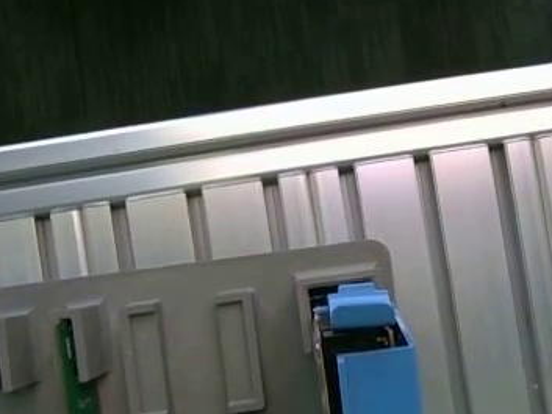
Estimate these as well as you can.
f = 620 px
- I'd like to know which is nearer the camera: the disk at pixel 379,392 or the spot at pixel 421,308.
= disk at pixel 379,392
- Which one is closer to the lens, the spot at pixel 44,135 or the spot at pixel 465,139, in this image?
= spot at pixel 465,139
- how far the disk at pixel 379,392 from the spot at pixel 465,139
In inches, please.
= 7.7
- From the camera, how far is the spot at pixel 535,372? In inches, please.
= 12.0
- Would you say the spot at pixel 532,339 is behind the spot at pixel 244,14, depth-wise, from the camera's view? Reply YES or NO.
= NO
